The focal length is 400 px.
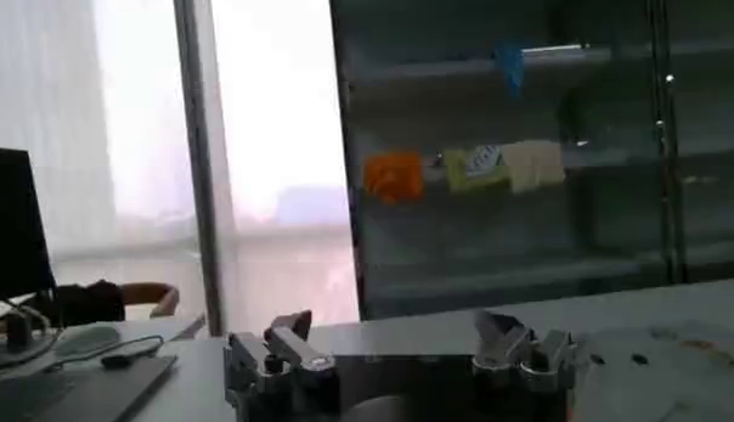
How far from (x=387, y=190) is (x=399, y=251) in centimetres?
43.8

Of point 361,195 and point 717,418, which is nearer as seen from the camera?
point 717,418

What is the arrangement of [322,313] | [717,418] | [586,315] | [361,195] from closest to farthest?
[717,418] → [586,315] → [361,195] → [322,313]

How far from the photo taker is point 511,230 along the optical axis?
1.632 metres

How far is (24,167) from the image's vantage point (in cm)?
88.4

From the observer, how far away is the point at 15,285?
83.9cm

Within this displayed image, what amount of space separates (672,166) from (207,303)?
186.5 cm

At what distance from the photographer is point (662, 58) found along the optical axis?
3.843 ft

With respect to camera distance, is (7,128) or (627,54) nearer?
(627,54)

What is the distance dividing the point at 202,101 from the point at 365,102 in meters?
0.814

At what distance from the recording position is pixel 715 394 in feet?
1.189

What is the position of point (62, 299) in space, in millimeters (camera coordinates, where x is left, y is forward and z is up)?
(1179, 1540, -344)

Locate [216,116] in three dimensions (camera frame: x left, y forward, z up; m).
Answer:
(0.689, 1.853, 0.435)

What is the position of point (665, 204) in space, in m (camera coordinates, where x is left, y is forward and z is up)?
(-0.899, 1.192, 0.018)

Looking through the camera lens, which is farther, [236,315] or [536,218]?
[236,315]

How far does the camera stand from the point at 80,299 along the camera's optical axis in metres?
1.567

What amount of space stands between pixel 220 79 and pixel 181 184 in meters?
0.516

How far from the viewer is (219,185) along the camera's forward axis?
1854 millimetres

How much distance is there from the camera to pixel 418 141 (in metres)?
1.654

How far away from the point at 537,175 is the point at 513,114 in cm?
49.4

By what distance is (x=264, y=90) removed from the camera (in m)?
1.841

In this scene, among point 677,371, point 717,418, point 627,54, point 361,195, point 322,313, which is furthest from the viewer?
point 322,313

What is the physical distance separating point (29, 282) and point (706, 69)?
2.294m
